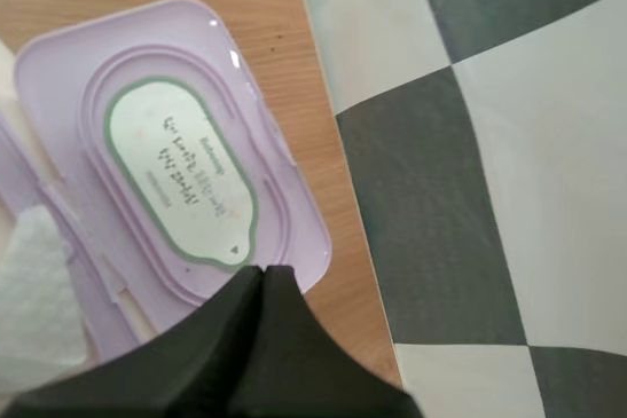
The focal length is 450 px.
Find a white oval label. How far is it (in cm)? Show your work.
Position in the image: (183, 168)
Edge pixels: (144, 200), (227, 151)
Size in pixels = sqrt((227 - 144)^2 + (200 - 151)^2) = 96 px
True size: about 4.7 cm
Distance = focal length * true size / size in pixels = 450 * 4.7 / 96 = 22.0 cm
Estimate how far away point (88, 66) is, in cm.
20.1
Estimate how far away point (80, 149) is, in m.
0.189
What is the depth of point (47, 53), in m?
0.193
